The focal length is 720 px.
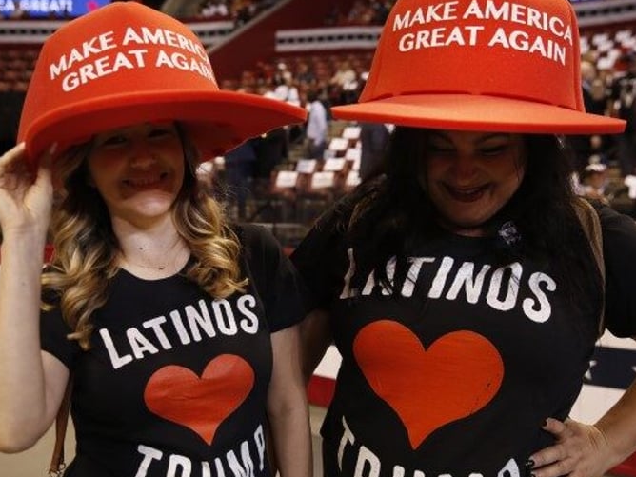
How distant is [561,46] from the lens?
116cm

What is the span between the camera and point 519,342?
1.15 m

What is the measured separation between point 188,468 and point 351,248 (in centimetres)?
49

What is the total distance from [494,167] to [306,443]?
707 millimetres

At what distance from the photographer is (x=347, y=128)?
11341mm

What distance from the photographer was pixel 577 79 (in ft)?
3.94

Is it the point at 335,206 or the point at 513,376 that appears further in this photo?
the point at 335,206

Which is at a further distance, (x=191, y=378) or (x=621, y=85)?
(x=621, y=85)

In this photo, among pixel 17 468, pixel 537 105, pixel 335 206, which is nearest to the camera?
pixel 537 105

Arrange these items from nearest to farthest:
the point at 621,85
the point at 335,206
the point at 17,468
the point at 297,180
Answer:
1. the point at 335,206
2. the point at 17,468
3. the point at 621,85
4. the point at 297,180

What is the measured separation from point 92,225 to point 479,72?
766mm

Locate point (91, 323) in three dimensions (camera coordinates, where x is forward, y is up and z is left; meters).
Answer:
(1.27, -0.15, 0.39)

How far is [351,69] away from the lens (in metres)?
15.1

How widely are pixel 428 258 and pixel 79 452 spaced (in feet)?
2.44

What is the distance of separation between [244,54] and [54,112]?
18483 mm

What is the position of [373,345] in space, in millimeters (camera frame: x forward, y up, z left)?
(1222, -182, -95)

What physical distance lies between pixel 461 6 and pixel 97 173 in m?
0.71

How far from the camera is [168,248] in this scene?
1394 mm

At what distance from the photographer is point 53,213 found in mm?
1426

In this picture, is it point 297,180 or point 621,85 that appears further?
point 297,180

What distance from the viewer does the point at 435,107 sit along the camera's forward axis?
3.66ft

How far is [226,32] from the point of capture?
19621 millimetres

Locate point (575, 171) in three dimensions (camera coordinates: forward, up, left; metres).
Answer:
(1.37, 0.13, -0.49)
